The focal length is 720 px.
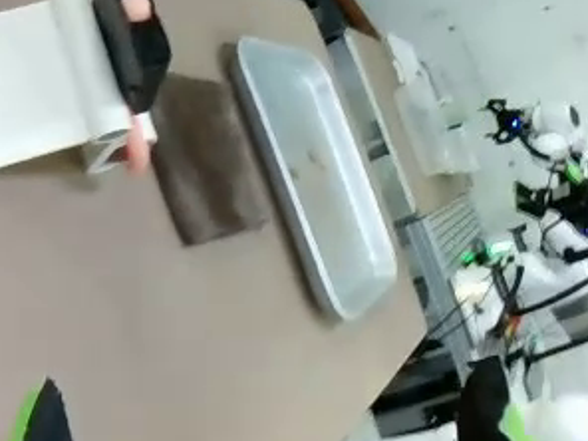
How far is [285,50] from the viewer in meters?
0.955

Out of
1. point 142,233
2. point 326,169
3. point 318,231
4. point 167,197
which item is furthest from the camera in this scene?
point 326,169

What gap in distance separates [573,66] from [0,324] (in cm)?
361.2

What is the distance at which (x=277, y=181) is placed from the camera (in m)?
0.806

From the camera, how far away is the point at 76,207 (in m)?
0.506

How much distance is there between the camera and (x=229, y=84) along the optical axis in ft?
2.655

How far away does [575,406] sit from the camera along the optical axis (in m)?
0.909

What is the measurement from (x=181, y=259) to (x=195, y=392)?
0.381 ft

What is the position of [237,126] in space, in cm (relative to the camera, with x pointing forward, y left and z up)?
(78.2, 6.1, 10.3)

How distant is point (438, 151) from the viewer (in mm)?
2388

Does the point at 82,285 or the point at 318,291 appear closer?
the point at 82,285

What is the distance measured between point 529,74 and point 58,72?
3521mm

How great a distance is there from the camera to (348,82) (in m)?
2.156

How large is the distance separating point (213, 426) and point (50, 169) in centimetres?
24.3

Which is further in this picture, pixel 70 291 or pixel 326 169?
pixel 326 169

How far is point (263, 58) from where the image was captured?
3.002 ft

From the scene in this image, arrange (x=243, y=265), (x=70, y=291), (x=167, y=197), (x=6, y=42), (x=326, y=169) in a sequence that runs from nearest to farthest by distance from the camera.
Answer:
(x=6, y=42) < (x=70, y=291) < (x=167, y=197) < (x=243, y=265) < (x=326, y=169)

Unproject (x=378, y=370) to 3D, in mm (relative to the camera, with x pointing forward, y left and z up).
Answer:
(930, -112, -197)

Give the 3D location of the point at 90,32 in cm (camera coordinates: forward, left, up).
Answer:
(43.2, 12.8, 11.8)

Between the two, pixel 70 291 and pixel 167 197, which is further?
pixel 167 197

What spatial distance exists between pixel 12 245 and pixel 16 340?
63mm

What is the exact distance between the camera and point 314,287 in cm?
80.7

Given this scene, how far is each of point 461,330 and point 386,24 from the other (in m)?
2.249
